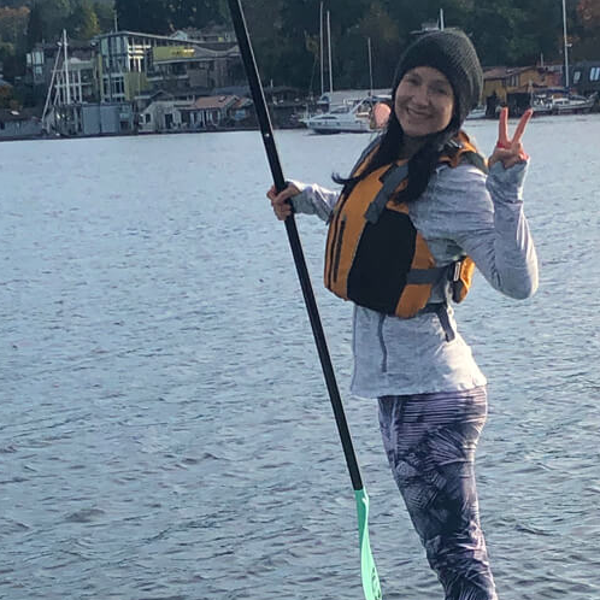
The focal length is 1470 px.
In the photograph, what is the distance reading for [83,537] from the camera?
11.6 metres

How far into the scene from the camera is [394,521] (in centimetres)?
1189

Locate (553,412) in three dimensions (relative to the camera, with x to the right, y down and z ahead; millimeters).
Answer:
(2704, 1202, 15707)

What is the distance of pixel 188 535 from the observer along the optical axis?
1160cm

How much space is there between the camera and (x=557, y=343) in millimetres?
20482

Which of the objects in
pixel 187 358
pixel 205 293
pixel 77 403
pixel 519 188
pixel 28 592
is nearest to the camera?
pixel 519 188

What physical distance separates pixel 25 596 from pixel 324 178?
47.8 metres

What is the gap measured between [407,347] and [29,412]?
38.3 feet

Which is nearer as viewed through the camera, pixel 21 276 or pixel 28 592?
pixel 28 592

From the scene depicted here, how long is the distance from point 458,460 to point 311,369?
43.8 ft

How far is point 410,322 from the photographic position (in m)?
6.01

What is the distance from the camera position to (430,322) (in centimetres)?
603

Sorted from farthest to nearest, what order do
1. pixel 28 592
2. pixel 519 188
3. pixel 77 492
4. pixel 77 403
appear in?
pixel 77 403
pixel 77 492
pixel 28 592
pixel 519 188

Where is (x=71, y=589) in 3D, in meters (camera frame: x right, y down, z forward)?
(-1.62, 2.05, 10.32)

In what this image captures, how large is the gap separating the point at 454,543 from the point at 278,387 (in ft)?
39.4

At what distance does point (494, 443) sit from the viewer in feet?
46.8

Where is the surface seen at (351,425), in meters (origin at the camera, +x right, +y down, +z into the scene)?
(0.54, 1.32, 15.45)

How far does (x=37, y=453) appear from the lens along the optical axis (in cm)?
1481

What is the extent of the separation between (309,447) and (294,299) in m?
12.9

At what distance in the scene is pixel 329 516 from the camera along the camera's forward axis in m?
12.1

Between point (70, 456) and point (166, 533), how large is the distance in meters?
3.19

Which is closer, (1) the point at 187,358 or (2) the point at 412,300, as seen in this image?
(2) the point at 412,300

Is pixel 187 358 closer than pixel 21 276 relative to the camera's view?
Yes
